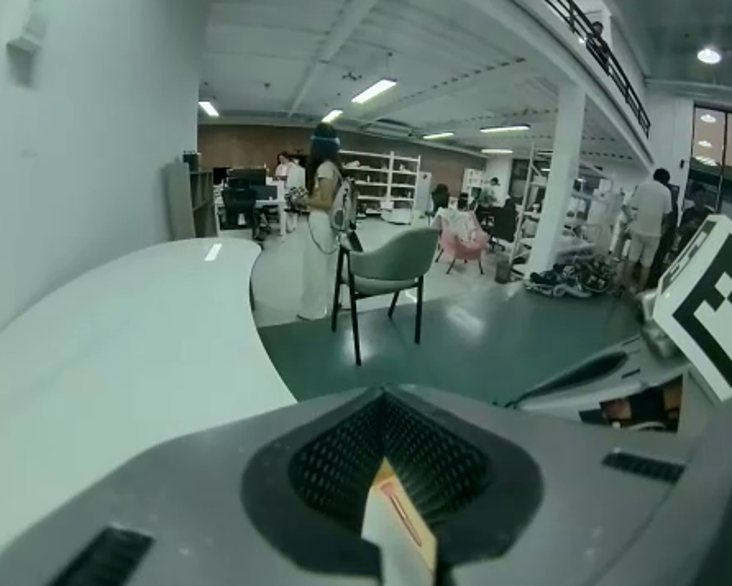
- the point at x=297, y=54 z-depth: 2.24 meters
- the point at x=184, y=173 distance to camera: 1.08 meters
- camera depth of the point at x=473, y=238: 3.39 meters
- the point at x=256, y=388/the point at x=425, y=110 farther from lens: The point at x=425, y=110
- depth of the point at x=473, y=309: 2.02 meters
- the point at x=401, y=307 observed depth: 1.97 meters
